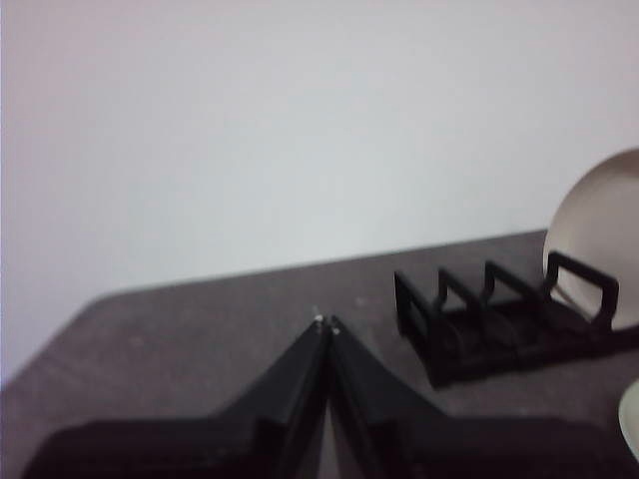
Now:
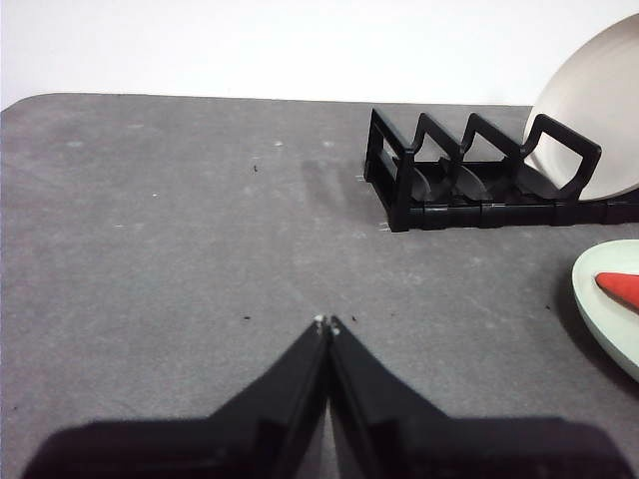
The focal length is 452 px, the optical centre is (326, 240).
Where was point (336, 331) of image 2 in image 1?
on the gripper
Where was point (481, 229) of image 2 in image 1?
[522, 373]
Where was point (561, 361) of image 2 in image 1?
out of view
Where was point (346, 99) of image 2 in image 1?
[372, 253]
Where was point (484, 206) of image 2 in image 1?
[519, 351]
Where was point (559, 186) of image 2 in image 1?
[590, 318]
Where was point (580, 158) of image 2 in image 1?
[601, 290]
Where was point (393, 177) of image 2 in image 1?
[424, 335]
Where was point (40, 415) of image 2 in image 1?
out of view
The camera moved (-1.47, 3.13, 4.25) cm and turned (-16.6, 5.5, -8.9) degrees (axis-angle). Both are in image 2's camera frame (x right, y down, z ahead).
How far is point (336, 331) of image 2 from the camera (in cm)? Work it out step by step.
In image 1: it moves with the camera, so can't triangulate
Depth by eye ≈ 11.7 cm
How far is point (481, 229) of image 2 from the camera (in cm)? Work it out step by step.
In image 1: (522, 373)
Lens distortion: small
Without the rotation = (522, 373) rotated by (16.6, -5.5, 8.9) degrees = (453, 260)
Shift in y = 260 − 229 = 31 px
Pixels from centre = 260 − 240 = 20 px
Depth = (focal length × move down − pixels from centre × move ahead) / shift = (452 × 3.13 − 20 × 4.25) / 31 = (1414.76 − 85) / 31 = 1329.76 / 31 = 42.9 cm
